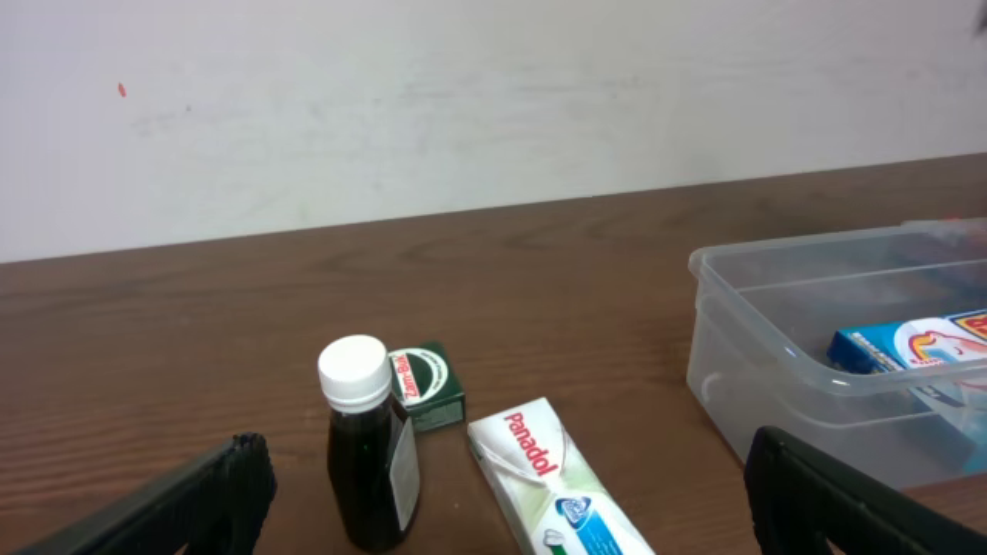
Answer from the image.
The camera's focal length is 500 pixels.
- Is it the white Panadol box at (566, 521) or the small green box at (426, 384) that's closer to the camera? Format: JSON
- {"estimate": "white Panadol box"}
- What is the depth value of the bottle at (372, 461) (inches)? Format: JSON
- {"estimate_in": 8.6}
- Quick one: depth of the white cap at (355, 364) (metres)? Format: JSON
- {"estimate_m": 0.207}
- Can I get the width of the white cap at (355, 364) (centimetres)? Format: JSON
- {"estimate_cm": 2.8}
